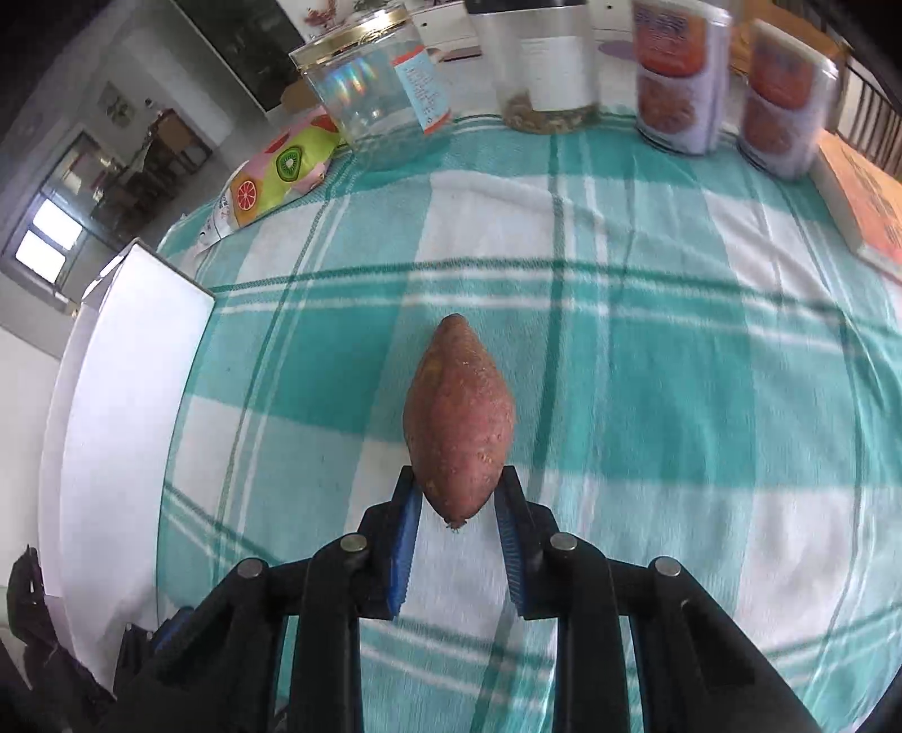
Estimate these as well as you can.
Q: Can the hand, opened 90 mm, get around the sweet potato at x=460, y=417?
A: Yes
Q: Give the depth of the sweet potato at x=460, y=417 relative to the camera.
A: 11.5 cm or so.
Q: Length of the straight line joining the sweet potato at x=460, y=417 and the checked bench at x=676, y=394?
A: roughly 9.5 cm
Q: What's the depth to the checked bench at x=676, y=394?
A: It's 12.9 cm away.
